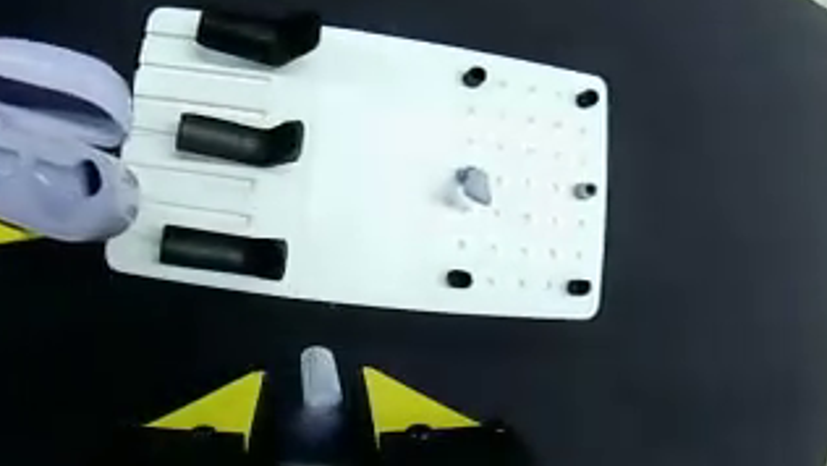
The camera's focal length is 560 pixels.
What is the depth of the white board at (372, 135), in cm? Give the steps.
Real size: about 15.6 cm
Endpoints: (350, 303), (385, 38)
Size in the image = sqrt((385 - 350)^2 + (303 - 38)^2) = 267 px
Distance = focal length * real size / size in the image = 560 * 15.6 / 267 = 32.7 cm
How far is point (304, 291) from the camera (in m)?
0.299
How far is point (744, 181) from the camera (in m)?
0.345
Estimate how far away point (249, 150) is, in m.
0.287
